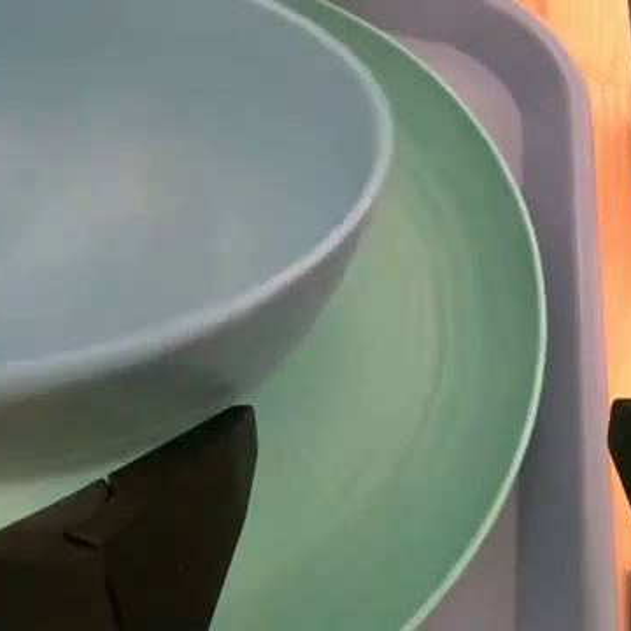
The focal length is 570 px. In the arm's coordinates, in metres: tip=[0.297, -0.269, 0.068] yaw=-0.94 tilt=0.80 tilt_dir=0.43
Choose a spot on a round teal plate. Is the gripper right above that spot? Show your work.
Round teal plate: pixel (423, 351)
Spot straight below the gripper: (370, 474)
Gap right in the picture ≈ 0.016 m
Gap up in the picture ≈ 0.038 m
Picture right, in the arm's axes = (cos(yaw), sin(yaw)) = (cos(-0.94), sin(-0.94)) = (0.590, -0.808)
Picture up, in the arm's axes = (-sin(yaw), cos(yaw)) = (0.808, 0.590)
Move = gap right × picture right + gap up × picture up = 0.016 × (0.590, -0.808) + 0.038 × (0.808, 0.590) = (0.040, 0.009) m
Goal = tip + move = (0.297, -0.269) + (0.040, 0.009) = (0.337, -0.260) m
Length of the move = √(0.040² + 0.009²) = 0.041 m
Lined up (within 0.02 m)? 0.041 ≥ 0.02, so no
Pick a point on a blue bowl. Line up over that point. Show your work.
Blue bowl: pixel (39, 193)
Spot straight below the gripper: (370, 474)
Gap right in the picture ≈ -0.104 m
Gap up in the picture ≈ 0.078 m
Picture right, in the arm's axes = (cos(yaw), sin(yaw)) = (cos(-0.94), sin(-0.94)) = (0.590, -0.808)
Picture up, in the arm's axes = (-sin(yaw), cos(yaw)) = (0.808, 0.590)
Move = gap right × picture right + gap up × picture up = -0.104 × (0.590, -0.808) + 0.078 × (0.808, 0.590) = (0.002, 0.130) m
Goal = tip + move = (0.297, -0.269) + (0.002, 0.130) = (0.299, -0.139) m
Length of the move = √(0.002² + 0.130²) = 0.130 m
Lined up already (within 0.02 m)? 0.130 ≥ 0.02, so no
